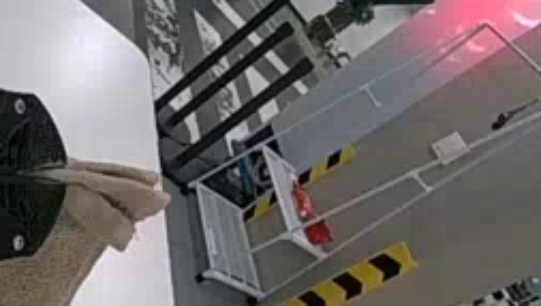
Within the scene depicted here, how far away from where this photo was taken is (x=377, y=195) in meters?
2.219

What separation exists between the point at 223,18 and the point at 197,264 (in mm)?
3881

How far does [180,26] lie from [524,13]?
8.371ft

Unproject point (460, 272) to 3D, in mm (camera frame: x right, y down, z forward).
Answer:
(858, 549, 2191)

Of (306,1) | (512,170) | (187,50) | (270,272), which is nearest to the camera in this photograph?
(512,170)

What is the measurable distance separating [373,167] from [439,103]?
1.380 ft

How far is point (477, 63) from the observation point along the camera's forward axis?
229.2 cm

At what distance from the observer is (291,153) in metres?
2.694

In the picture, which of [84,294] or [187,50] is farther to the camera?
[187,50]

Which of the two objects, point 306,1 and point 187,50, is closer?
point 187,50

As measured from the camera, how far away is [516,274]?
235.9 cm

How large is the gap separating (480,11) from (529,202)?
1.062m

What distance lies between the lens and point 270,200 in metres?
2.577

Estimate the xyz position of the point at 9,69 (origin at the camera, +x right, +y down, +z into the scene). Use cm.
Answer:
(-30.8, -9.9, 51.9)

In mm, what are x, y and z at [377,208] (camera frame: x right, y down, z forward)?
(480, 257, 2178)

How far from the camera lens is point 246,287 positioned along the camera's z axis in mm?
2172

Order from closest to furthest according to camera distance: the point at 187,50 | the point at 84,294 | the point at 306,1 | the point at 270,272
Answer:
1. the point at 84,294
2. the point at 270,272
3. the point at 187,50
4. the point at 306,1

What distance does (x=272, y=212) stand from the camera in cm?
252.2

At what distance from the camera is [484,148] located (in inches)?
79.86

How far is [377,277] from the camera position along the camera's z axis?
206.1cm

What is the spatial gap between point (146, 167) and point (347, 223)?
5.559 ft

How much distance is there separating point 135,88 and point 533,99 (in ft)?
5.861

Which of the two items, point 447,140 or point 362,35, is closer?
point 447,140
